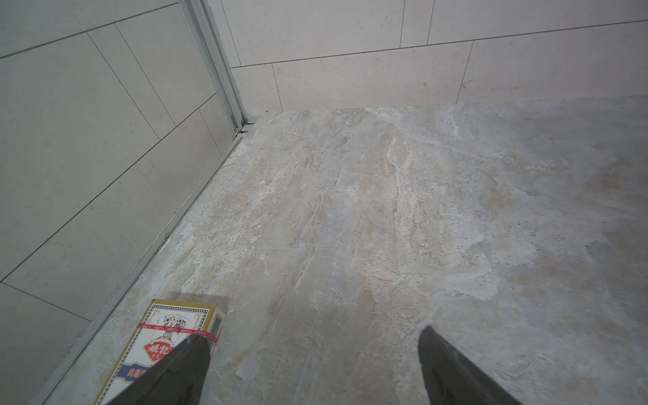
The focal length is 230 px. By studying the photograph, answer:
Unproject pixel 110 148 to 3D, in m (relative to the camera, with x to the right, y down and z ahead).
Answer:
(-0.225, -0.066, 0.250)

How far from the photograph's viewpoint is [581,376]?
12.9cm

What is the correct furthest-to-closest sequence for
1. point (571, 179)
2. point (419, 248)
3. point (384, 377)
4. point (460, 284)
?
point (571, 179), point (419, 248), point (460, 284), point (384, 377)

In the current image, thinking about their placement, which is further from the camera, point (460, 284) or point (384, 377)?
point (460, 284)

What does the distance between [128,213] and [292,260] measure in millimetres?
216

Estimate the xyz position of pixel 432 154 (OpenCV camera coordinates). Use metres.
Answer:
(0.143, -0.066, 0.275)

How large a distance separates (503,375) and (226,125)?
457 mm

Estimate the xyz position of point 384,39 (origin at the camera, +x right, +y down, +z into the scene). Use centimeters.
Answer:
(10.5, -24.3, 34.0)

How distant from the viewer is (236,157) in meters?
0.343

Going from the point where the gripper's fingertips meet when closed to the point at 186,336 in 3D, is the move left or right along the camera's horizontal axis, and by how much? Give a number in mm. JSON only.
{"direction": "left", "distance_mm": 91}

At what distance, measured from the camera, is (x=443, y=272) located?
0.591 ft

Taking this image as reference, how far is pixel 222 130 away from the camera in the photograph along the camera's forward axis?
1.315ft

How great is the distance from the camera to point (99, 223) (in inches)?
9.70

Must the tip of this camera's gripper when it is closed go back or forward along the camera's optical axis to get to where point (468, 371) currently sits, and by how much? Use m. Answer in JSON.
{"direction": "back", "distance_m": 0.028}

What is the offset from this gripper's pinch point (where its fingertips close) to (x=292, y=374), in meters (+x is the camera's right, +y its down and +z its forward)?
(-0.015, 0.051, 0.056)

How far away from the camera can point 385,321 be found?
0.536 feet

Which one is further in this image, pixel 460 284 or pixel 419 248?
pixel 419 248

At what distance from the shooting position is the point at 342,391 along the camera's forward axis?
0.464 ft

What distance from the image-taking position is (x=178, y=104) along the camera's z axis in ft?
1.050

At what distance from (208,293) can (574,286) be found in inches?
11.07

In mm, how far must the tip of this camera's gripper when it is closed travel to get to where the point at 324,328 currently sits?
78

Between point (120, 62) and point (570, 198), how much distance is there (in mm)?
472

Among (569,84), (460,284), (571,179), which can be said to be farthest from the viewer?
(569,84)

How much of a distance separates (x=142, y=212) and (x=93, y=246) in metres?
0.059

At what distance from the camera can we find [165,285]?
0.214 meters

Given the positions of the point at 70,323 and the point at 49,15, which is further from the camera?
the point at 70,323

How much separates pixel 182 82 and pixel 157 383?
0.370 meters
